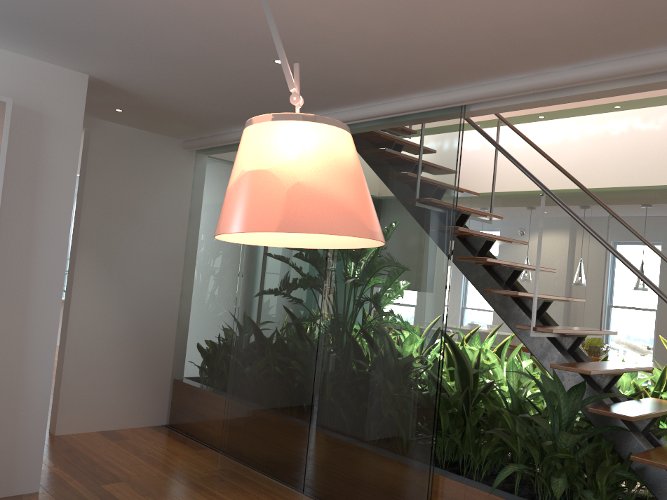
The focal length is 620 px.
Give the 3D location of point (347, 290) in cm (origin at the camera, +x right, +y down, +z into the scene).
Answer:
(8, 24, 370)

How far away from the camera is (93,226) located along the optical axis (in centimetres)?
465

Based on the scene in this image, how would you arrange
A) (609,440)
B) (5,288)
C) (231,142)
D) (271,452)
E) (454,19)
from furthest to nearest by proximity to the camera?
(231,142)
(271,452)
(5,288)
(609,440)
(454,19)

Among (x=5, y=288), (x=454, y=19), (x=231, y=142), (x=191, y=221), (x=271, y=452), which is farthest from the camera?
(x=191, y=221)

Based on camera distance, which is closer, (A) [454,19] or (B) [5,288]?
(A) [454,19]

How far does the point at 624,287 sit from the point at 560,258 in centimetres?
59

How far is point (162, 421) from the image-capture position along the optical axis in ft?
16.7

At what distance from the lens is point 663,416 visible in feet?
12.4

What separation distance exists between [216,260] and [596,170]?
3141 millimetres

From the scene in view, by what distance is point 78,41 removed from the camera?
3.00 metres

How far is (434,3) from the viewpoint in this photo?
224 cm

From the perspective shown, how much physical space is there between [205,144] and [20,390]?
231cm

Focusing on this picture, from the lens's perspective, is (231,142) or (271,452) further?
(231,142)

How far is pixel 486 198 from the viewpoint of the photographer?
19.6 ft

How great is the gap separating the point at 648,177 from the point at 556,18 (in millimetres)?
2976

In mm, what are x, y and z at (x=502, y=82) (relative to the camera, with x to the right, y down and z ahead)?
(803, -796, 2955)

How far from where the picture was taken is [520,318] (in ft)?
11.2

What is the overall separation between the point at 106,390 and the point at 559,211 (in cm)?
402

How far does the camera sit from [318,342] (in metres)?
3.85

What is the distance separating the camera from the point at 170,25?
2690 mm

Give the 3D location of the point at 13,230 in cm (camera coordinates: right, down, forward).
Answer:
(-170, -10, 330)

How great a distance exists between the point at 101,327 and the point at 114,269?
1.46ft

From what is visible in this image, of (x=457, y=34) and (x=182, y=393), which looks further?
(x=182, y=393)
